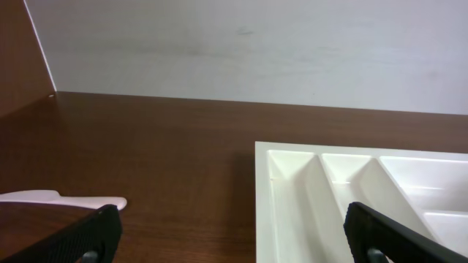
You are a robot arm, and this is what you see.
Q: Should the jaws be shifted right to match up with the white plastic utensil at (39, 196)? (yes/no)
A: No
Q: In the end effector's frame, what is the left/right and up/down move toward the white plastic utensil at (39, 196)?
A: Left: 266 millimeters, then down: 148 millimeters
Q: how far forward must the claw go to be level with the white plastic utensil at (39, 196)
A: ~177 millimeters
